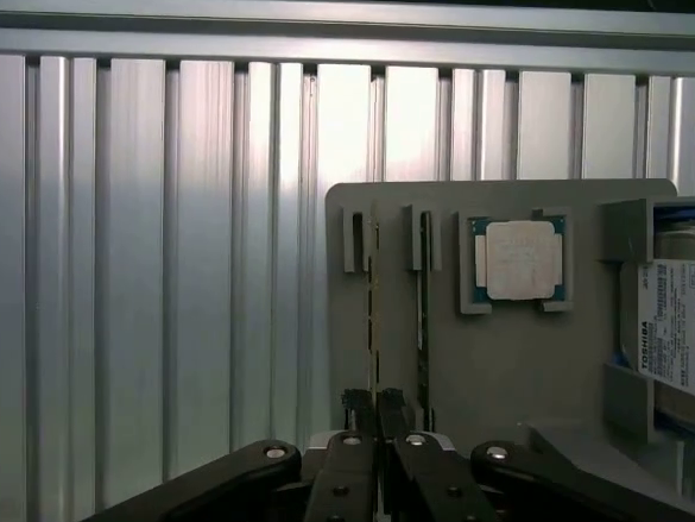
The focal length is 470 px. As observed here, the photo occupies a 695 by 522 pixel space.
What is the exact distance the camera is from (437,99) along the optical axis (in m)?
0.274

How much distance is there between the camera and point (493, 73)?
0.895 ft

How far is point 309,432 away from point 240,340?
6.7 centimetres

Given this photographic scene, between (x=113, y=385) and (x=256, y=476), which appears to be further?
(x=113, y=385)

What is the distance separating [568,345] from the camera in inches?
10.67

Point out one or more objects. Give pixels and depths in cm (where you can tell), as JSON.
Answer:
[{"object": "grey parts tray", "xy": [509, 375], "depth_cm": 27.0}, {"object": "square silver processor", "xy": [524, 261], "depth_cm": 25.5}, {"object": "ram", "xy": [373, 315]}, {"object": "hard drive", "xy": [682, 332], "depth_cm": 21.7}]

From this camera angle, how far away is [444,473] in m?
0.091

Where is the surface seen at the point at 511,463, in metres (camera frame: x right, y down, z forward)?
(0.034, 0.042, 0.096)

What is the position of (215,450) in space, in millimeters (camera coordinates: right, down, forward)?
(-77, 110, 270)

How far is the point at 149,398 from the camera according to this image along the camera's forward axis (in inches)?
10.56

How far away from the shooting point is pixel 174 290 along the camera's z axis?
0.269m

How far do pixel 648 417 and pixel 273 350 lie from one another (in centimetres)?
20.0

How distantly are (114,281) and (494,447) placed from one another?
0.773 feet

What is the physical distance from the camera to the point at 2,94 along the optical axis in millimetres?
262

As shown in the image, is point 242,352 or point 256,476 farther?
point 242,352

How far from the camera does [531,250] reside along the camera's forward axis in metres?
0.255

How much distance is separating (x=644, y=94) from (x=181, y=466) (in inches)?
13.90
